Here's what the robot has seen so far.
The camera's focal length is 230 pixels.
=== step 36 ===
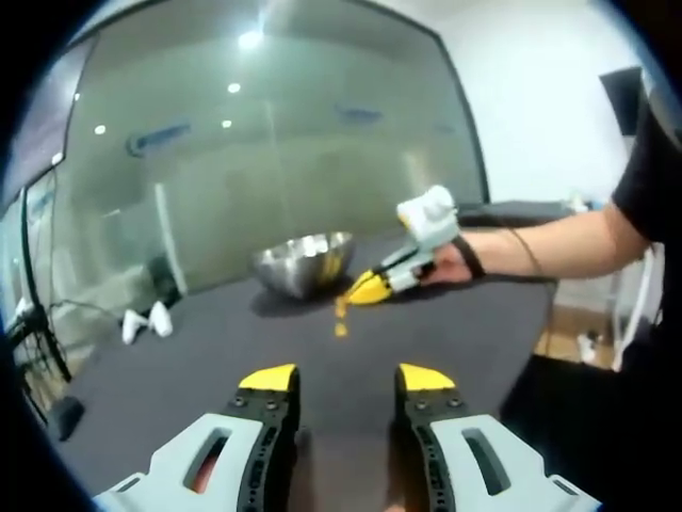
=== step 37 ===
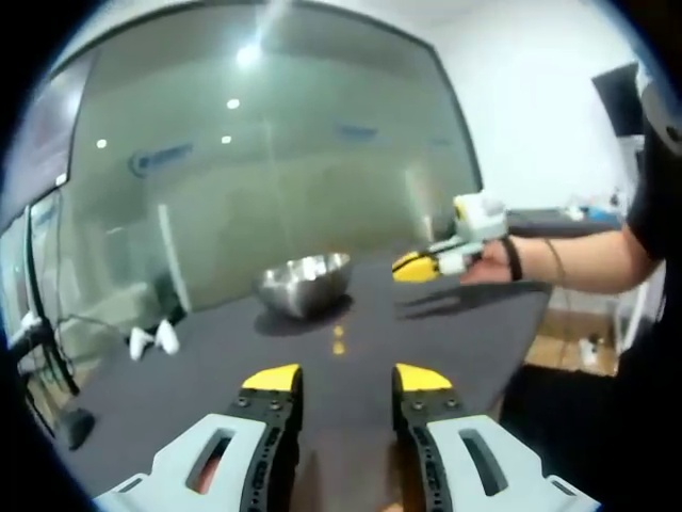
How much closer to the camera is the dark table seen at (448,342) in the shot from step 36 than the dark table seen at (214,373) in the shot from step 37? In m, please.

0.052 m

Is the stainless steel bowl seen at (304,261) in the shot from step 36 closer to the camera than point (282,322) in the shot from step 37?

yes

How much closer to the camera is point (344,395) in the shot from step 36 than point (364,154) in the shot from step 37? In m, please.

0.721 m

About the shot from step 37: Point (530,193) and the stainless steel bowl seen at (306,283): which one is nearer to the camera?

the stainless steel bowl seen at (306,283)

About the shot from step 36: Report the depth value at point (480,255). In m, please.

0.287 m

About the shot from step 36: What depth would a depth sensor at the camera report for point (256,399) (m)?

0.072 m

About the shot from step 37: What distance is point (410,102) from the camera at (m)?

1.015 m

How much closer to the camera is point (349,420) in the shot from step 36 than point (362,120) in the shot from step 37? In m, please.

0.734 m

